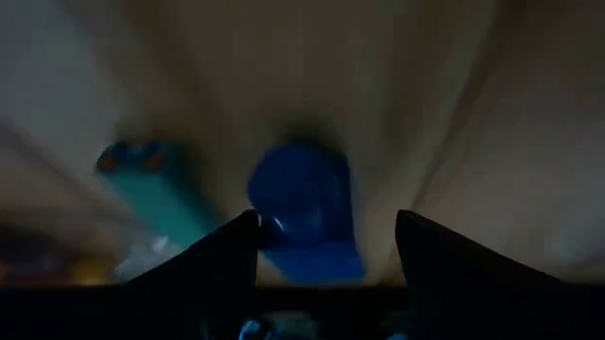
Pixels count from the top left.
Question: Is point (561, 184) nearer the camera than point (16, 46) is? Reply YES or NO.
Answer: NO.

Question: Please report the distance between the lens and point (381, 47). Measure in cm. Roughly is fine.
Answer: About 7 centimetres.

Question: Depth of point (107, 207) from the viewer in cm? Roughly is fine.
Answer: About 14 centimetres.

